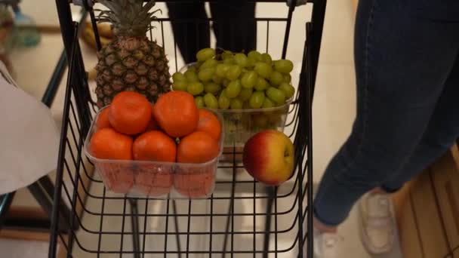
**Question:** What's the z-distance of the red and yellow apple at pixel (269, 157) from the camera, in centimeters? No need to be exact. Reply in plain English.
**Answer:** The camera sees the red and yellow apple at pixel (269, 157) at a depth of 96 centimeters.

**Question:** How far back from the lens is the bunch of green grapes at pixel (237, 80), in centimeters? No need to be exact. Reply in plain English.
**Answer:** The distance between the lens and the bunch of green grapes at pixel (237, 80) is 100 centimeters.

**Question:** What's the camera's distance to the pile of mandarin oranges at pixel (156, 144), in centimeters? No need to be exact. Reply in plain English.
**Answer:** The distance from the camera to the pile of mandarin oranges at pixel (156, 144) is 86 centimeters.

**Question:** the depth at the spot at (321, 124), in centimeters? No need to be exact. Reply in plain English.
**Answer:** In this image, the depth of the spot at (321, 124) is roughly 188 centimeters.

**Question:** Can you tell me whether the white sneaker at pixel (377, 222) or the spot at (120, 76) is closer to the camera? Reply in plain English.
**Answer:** Of the white sneaker at pixel (377, 222) and the spot at (120, 76), nearest the camera position is the spot at (120, 76).

